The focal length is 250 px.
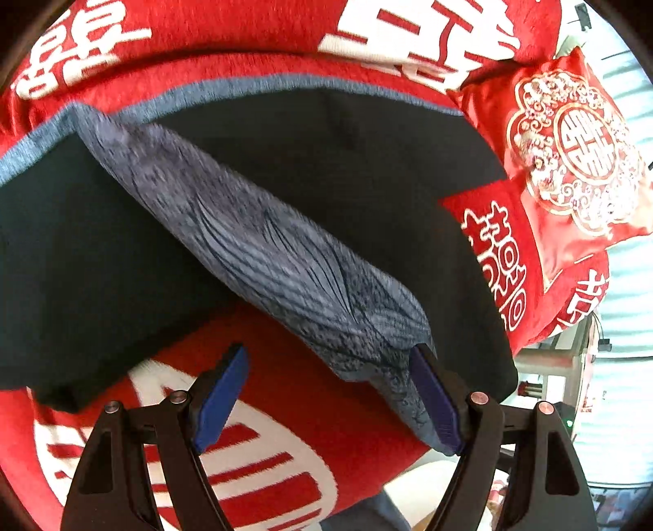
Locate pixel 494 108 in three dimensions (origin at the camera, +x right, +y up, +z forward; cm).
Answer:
(29.4, 30.1, 30.4)

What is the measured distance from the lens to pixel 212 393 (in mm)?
72

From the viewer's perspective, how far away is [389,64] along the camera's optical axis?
25.7 cm

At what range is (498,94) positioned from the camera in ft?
0.954

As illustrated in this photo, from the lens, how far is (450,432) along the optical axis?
0.059m

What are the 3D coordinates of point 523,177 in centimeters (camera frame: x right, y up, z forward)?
(32.9, 16.8, 31.4)

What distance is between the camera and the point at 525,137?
0.286 meters

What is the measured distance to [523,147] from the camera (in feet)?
0.968

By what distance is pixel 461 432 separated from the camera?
0.182 ft

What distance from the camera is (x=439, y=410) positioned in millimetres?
71

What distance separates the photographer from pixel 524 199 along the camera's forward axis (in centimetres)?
31.5

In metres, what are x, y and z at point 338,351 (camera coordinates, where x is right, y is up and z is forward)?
(0.004, -0.037, 0.121)
